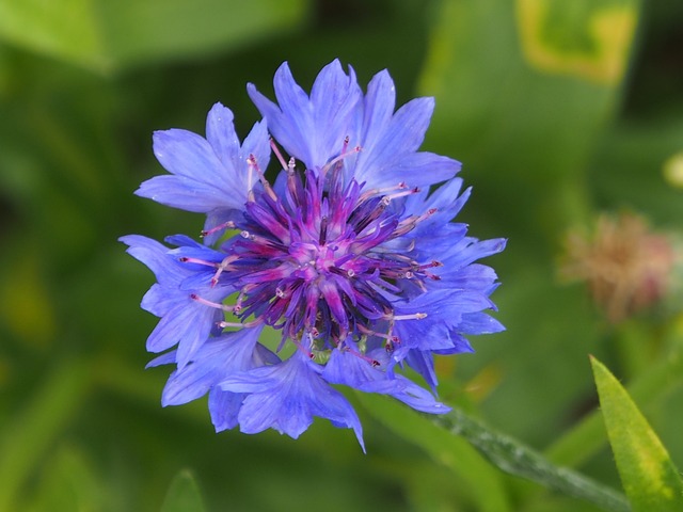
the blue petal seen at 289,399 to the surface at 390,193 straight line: 1.0 inches
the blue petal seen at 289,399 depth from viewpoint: 5.6 inches
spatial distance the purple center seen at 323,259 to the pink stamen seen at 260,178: 0.4 inches
